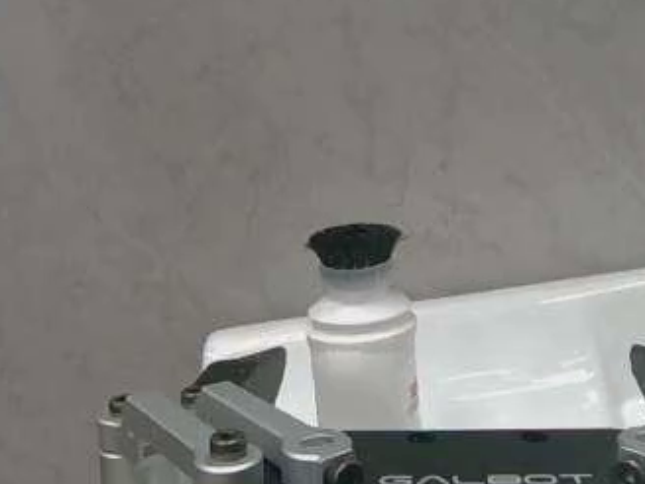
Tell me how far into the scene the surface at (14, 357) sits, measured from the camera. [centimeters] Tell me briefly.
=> About 46.2 cm.
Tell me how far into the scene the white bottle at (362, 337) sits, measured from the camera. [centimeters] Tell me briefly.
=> About 26.0 cm.
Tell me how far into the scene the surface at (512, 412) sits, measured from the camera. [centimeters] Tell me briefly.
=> About 38.9 cm.
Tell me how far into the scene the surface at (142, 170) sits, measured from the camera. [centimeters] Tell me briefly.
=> About 43.3 cm.
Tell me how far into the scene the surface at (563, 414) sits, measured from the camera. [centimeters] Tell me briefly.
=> About 38.6 cm.
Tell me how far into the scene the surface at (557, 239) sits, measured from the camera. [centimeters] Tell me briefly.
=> About 42.3 cm.
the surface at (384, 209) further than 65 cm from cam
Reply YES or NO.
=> NO
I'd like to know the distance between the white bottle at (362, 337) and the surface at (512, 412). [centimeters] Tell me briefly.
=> Straight line: 16.2 cm.
